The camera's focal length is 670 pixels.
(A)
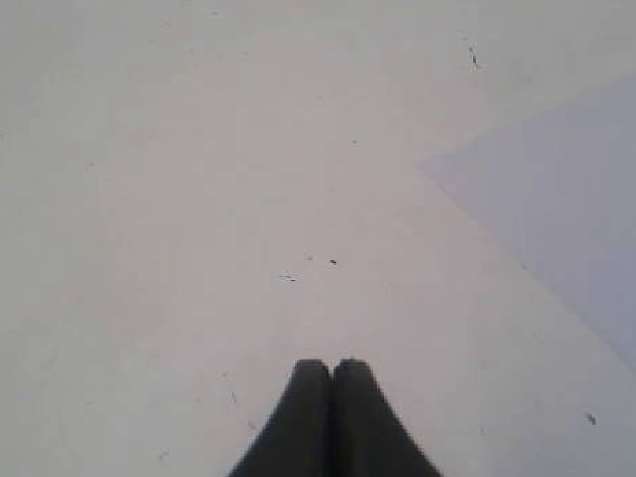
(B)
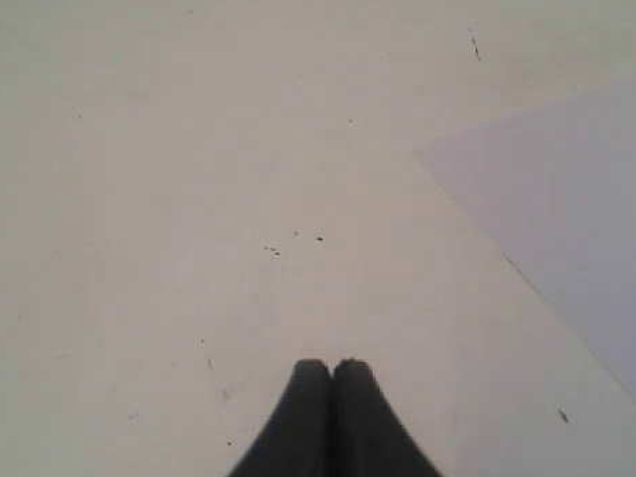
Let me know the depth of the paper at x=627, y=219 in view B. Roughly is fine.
332 mm

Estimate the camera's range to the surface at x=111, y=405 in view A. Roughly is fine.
283 mm

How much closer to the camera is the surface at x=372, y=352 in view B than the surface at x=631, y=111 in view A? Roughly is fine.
113 mm

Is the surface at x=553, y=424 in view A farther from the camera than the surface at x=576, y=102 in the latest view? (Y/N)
N

